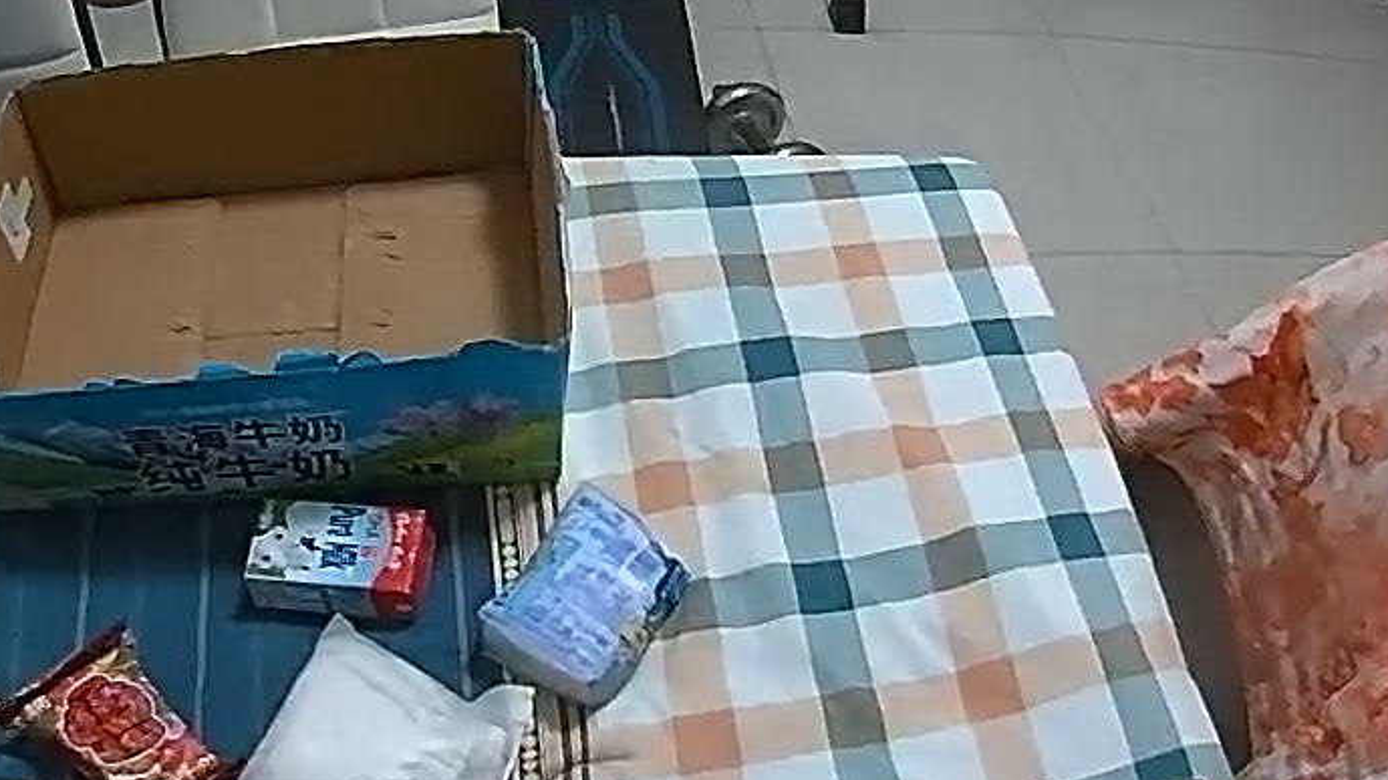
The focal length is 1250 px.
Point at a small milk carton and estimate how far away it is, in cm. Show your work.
Position in the image: (343, 563)
Endpoints: (247, 550), (434, 567)
Apparent span = sqrt((434 - 247)^2 + (567 - 550)^2) = 188 px
Physical span ≈ 9.5 cm
Depth = focal length * physical span / apparent span = 1250 * 9.5 / 188 = 63.2 cm
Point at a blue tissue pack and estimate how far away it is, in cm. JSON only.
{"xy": [585, 619], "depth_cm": 57.9}
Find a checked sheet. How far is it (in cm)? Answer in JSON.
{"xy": [847, 478], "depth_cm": 66.6}
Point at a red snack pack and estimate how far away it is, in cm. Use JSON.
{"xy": [121, 740], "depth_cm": 54.0}
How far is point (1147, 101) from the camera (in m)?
2.053
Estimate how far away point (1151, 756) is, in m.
0.560
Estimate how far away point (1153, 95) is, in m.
2.063
